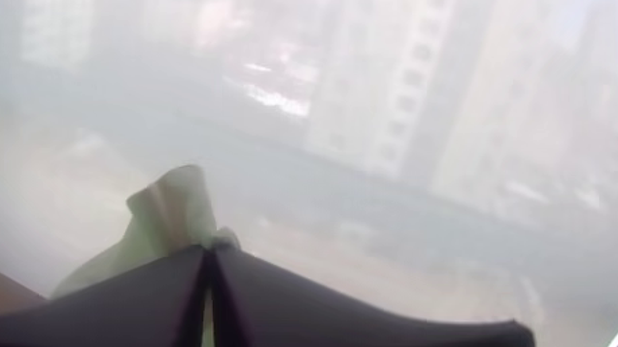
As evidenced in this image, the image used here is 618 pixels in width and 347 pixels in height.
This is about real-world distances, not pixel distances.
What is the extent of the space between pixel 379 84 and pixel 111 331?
0.559 meters

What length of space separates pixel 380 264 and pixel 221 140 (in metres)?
0.298

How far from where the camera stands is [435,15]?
0.531 meters

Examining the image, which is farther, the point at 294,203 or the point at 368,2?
the point at 294,203

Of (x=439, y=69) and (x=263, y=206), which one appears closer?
(x=439, y=69)

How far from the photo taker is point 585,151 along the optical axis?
56.2 cm

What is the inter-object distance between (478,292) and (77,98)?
0.697 m

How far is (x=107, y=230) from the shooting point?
2.435ft

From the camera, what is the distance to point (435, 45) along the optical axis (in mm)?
546

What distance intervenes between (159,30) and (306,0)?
20.8cm

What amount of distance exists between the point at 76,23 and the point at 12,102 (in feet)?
0.679

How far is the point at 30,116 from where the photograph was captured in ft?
2.223

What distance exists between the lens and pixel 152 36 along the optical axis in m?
0.596

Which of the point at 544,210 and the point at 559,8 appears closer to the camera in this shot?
the point at 559,8

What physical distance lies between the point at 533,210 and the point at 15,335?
67.3 cm

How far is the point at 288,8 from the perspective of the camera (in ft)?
1.825

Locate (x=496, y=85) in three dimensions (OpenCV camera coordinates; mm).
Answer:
(244, -106, 552)

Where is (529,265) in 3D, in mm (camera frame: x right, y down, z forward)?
(342, 143, 641)

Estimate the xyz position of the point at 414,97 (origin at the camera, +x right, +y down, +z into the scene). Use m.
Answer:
(0.136, -0.094, 0.578)

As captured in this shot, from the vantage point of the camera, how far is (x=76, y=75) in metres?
0.637

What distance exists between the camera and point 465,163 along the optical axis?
600 millimetres
